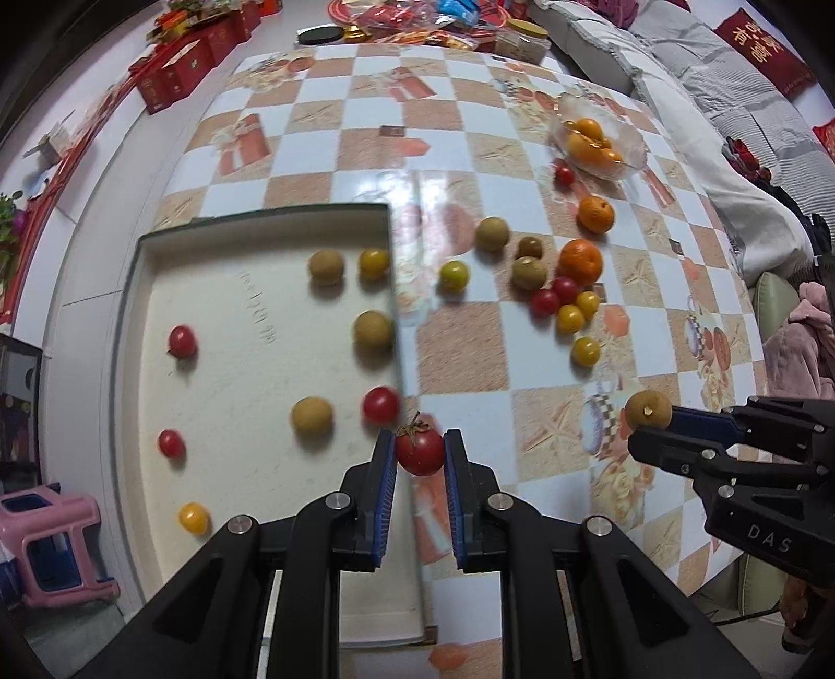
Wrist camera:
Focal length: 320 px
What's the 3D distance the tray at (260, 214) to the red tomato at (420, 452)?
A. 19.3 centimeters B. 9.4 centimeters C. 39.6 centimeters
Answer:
A.
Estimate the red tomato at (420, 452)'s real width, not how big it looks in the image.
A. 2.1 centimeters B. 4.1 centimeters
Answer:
A.
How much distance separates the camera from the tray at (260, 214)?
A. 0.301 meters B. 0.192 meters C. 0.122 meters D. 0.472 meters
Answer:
B.
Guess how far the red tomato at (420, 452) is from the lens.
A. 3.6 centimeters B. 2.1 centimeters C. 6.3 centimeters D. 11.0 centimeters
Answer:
D.
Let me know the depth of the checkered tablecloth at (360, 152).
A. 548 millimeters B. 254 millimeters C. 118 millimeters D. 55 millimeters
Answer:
B.
